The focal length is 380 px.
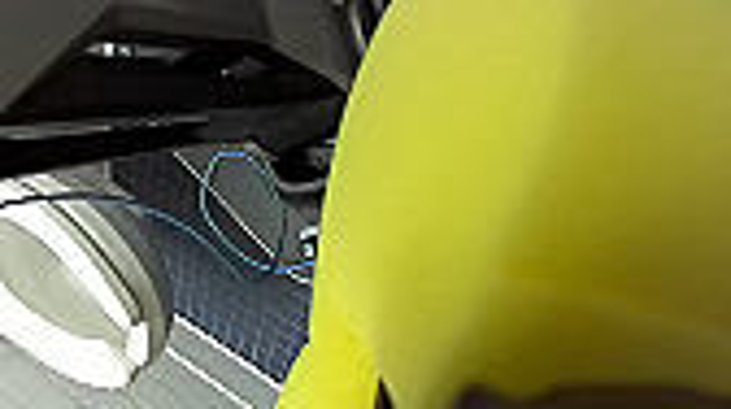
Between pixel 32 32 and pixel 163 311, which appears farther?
pixel 163 311

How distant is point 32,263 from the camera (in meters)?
0.754

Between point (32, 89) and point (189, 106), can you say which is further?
point (189, 106)

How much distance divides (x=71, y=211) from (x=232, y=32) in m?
0.503

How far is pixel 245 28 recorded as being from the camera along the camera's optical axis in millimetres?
252

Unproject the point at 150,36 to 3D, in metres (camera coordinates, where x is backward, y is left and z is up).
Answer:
(-0.199, 0.108, 0.090)

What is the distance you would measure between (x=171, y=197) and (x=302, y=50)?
0.567 meters

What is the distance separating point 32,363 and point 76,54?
119.8 centimetres

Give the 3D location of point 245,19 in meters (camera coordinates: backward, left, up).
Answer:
(-0.252, 0.073, 0.126)

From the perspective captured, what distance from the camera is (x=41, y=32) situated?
14.7cm

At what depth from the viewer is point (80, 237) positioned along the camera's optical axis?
22.80 inches

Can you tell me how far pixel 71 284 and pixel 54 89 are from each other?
79.5cm

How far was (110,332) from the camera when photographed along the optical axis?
0.685m

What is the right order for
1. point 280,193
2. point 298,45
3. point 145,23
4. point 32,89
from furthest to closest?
1. point 280,193
2. point 298,45
3. point 145,23
4. point 32,89

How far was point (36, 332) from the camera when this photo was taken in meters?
0.734

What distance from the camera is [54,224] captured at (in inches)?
22.69

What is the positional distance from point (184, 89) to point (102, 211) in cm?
49.5

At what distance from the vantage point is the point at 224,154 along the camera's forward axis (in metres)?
0.544

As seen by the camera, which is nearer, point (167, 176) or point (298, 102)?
point (298, 102)

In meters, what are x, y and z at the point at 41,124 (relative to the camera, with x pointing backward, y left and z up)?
(-0.150, 0.125, 0.033)

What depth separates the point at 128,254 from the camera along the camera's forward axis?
0.595 meters

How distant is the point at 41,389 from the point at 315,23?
1185 millimetres

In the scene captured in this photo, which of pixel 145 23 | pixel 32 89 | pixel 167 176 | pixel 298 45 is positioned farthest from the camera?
pixel 167 176
